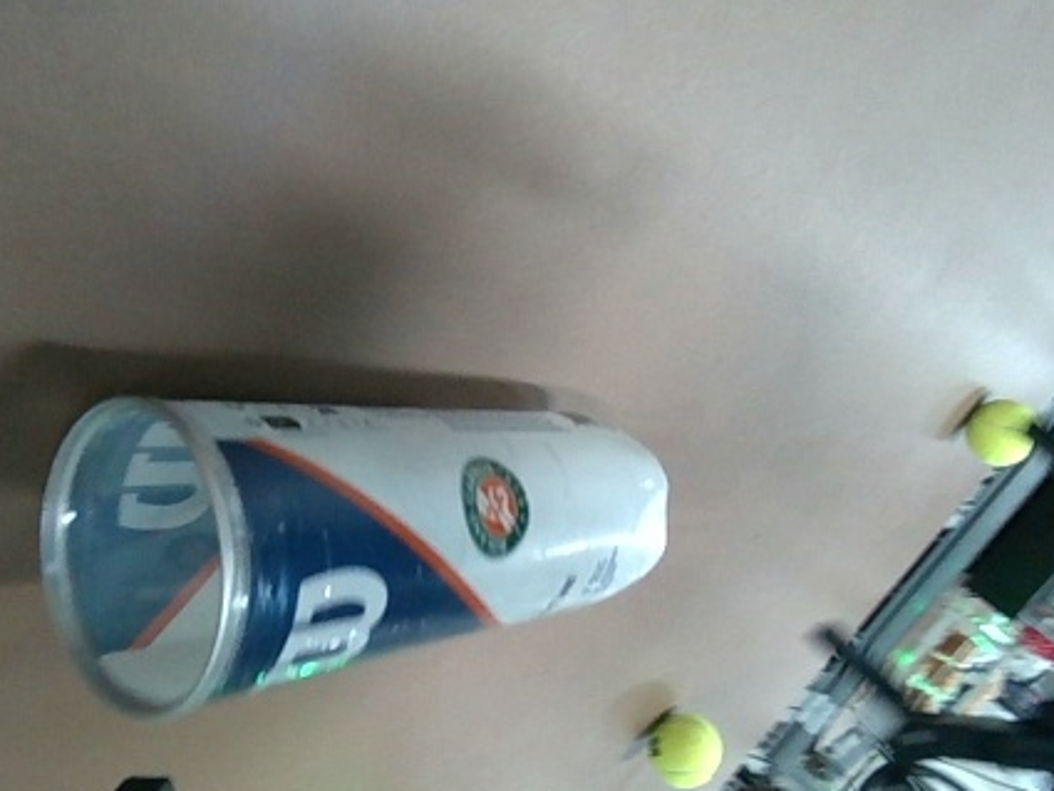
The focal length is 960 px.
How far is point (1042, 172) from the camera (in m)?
0.634
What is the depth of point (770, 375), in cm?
53.0
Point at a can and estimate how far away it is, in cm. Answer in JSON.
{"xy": [236, 546], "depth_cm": 20.5}
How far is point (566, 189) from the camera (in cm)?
30.8
